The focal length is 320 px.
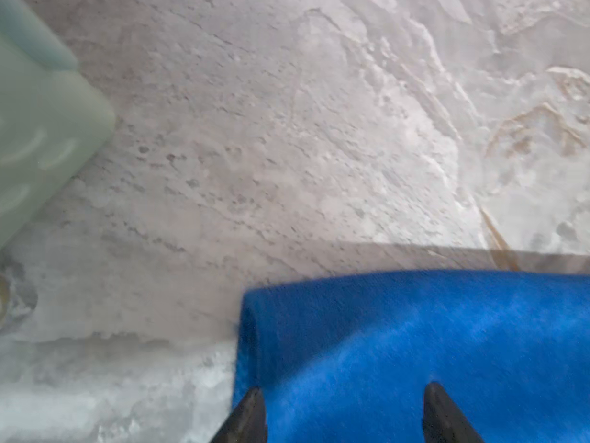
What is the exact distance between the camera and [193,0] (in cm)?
11.4

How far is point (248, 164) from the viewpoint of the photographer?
0.12 metres

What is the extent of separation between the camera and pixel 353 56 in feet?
0.41

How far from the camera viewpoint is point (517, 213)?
0.14 meters

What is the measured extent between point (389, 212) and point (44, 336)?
12.3cm

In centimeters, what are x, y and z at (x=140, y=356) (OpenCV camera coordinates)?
(-5.0, 4.2, 11.8)

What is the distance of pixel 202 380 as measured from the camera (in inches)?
4.78

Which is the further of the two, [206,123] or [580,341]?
[580,341]

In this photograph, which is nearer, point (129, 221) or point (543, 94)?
point (129, 221)

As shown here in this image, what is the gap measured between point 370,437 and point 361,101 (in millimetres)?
126

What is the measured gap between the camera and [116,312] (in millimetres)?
116

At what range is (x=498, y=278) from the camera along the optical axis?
132 mm

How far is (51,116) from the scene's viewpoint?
76mm

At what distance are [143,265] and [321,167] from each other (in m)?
0.07

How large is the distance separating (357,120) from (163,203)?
76 millimetres

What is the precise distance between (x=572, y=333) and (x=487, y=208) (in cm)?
7.4

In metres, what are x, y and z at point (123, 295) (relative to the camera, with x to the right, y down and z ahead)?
(-0.055, 0.023, 0.116)

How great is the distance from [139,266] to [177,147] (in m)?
0.04

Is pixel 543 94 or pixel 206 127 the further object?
pixel 543 94

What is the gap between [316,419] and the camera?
12.4 cm

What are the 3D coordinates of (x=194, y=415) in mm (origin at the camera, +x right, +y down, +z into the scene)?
(-34, 64, 122)
